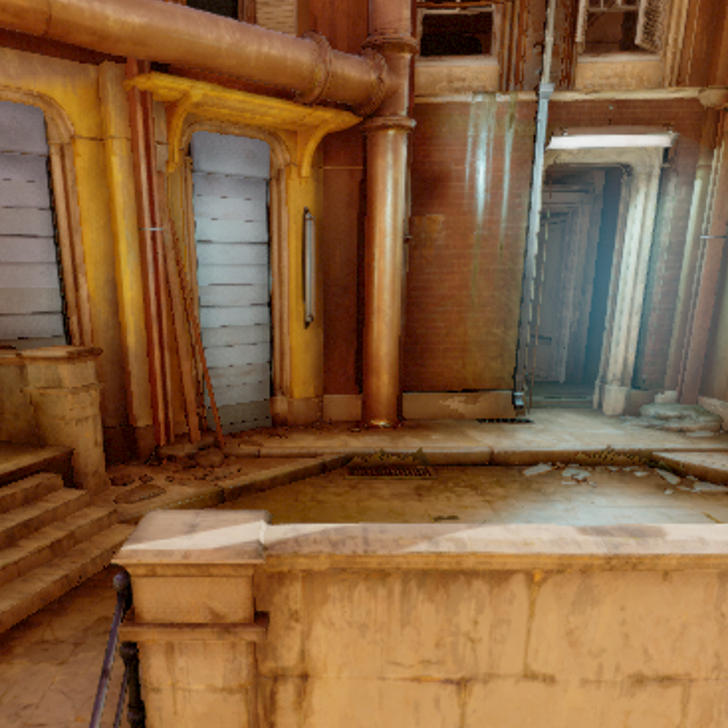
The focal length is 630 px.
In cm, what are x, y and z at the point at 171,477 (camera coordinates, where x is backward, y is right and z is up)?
(-694, -221, -130)

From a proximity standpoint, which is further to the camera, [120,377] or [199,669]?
[120,377]

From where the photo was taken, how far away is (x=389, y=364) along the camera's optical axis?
931 cm

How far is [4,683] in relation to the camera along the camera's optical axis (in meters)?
3.29

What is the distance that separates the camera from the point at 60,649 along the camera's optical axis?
367 centimetres

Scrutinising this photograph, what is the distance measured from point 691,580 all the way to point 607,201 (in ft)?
34.6

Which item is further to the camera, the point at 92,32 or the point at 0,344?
the point at 0,344

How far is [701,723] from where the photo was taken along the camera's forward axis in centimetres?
294

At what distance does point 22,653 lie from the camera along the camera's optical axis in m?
3.60

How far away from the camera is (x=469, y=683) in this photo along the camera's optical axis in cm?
282

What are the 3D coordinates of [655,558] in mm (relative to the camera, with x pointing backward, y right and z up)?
(-2793, 1247, -857)

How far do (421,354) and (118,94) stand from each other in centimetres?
532

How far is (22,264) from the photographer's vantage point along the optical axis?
6969mm

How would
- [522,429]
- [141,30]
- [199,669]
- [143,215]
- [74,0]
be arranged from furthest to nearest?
[522,429] > [143,215] > [141,30] > [74,0] > [199,669]

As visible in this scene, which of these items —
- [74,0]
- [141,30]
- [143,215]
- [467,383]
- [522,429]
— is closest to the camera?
[74,0]

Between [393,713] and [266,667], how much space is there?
65cm

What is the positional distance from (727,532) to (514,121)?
7933mm

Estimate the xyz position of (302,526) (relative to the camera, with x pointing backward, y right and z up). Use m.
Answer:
(-2.87, -0.29, -0.77)

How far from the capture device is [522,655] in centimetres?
283

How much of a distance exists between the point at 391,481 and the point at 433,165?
15.5 feet

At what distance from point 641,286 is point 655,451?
306 centimetres

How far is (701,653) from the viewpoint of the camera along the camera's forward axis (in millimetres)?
2893
